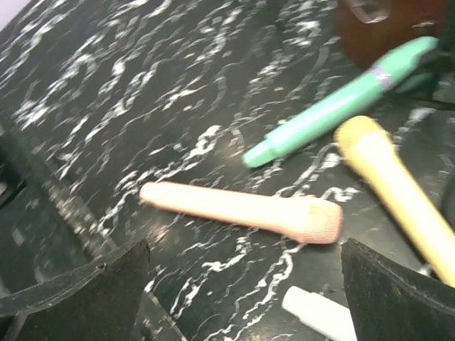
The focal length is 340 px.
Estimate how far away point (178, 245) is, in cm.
40.3
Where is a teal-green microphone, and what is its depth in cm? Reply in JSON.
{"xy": [322, 118], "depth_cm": 36.6}
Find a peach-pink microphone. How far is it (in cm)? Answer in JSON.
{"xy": [304, 219], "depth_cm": 32.1}
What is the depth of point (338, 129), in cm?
38.9
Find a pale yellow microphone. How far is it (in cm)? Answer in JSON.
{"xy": [366, 146], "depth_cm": 32.6}
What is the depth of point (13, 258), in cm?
46.9
